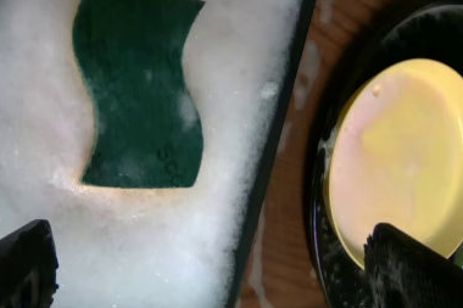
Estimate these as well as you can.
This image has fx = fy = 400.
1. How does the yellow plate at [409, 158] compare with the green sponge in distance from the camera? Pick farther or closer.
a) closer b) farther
b)
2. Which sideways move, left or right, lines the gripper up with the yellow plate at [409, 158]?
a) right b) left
a)
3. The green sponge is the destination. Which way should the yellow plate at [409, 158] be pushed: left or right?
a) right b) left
b)
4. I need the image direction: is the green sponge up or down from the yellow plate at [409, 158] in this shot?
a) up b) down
a)
